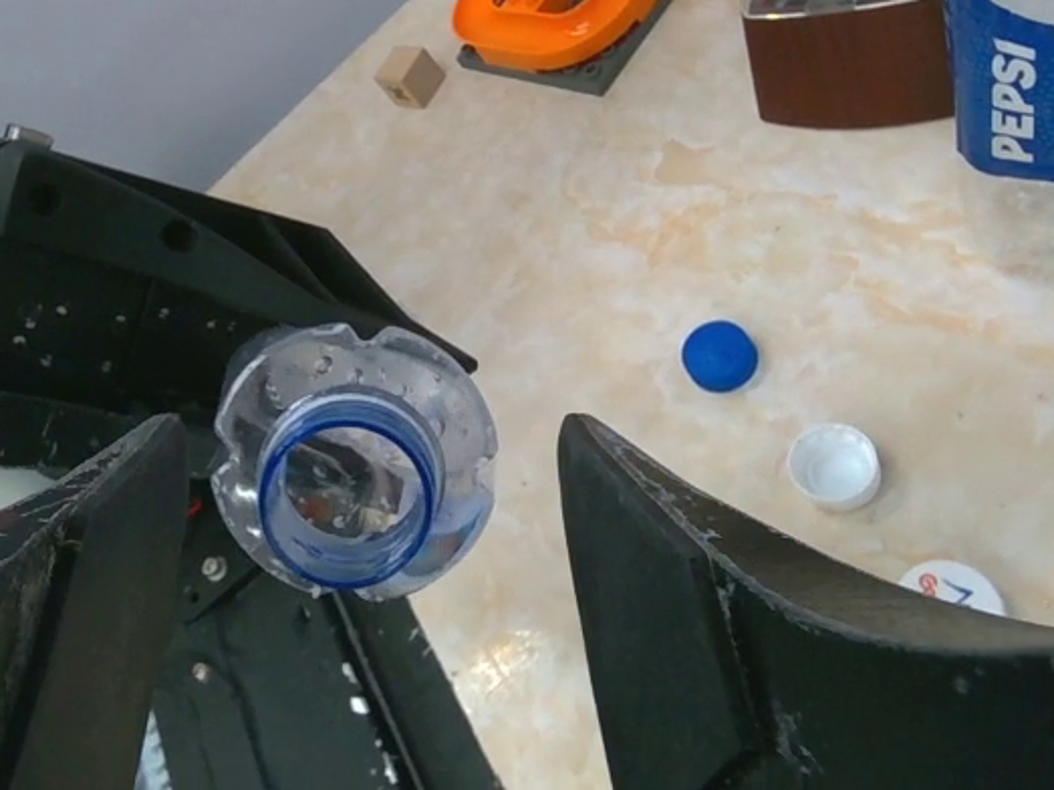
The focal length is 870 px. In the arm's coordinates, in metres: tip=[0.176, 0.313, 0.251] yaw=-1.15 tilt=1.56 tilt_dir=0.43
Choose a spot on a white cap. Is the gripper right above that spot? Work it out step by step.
White cap: at (833, 454)
Going straight down, the gripper lands at: (450, 497)
Error right in the image ≈ 0.060 m
Error up in the image ≈ 0.090 m
Image right, in the arm's axes = (cos(yaw), sin(yaw)) = (cos(-1.15), sin(-1.15)) = (0.408, -0.913)
Image up, in the arm's axes = (-sin(yaw), cos(yaw)) = (0.913, 0.408)
Move = error right · image right + error up · image up = 0.060 · (0.408, -0.913) + 0.090 · (0.913, 0.408) = (0.107, -0.018) m
Goal = tip + move = (0.176, 0.313) + (0.107, -0.018) = (0.283, 0.295) m
Length of the move = √(0.107² + (-0.018)²) = 0.109 m
Lined up (within 0.02 m)? 0.109 ≥ 0.02, so no
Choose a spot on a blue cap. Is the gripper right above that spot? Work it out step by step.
Blue cap: at (720, 353)
Going straight down, the gripper lands at: (450, 497)
Error right in the image ≈ 0.032 m
Error up in the image ≈ 0.145 m
Image right, in the arm's axes = (cos(yaw), sin(yaw)) = (cos(-1.15), sin(-1.15)) = (0.408, -0.913)
Image up, in the arm's axes = (-sin(yaw), cos(yaw)) = (0.913, 0.408)
Move = error right · image right + error up · image up = 0.032 · (0.408, -0.913) + 0.145 · (0.913, 0.408) = (0.145, 0.030) m
Goal = tip + move = (0.176, 0.313) + (0.145, 0.030) = (0.321, 0.343) m
Length of the move = √(0.145² + 0.030²) = 0.148 m
Lined up (within 0.02 m)? 0.148 ≥ 0.02, so no
